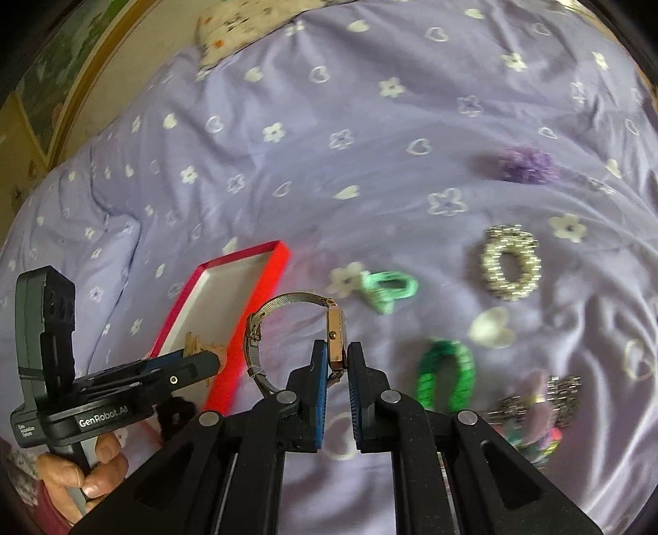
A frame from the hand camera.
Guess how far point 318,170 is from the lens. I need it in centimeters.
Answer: I'd say 41.2 cm.
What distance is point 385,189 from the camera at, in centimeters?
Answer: The camera is 31.7 cm from point 385,189.
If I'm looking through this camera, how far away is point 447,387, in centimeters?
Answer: Close to 14.9 cm.
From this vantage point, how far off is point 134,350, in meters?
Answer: Somewhere near 0.377 m.
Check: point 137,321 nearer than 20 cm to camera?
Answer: no
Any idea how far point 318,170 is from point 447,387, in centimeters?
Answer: Roughly 38.8 cm.
